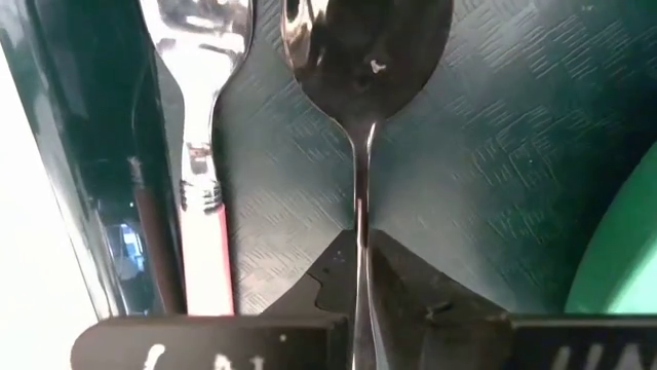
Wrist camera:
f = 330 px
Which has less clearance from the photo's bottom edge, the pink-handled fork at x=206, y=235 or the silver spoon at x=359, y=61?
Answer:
the pink-handled fork
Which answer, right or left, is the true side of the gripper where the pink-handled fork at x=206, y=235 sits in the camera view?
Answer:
left
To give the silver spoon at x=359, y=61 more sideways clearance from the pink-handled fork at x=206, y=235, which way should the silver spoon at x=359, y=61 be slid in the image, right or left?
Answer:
right
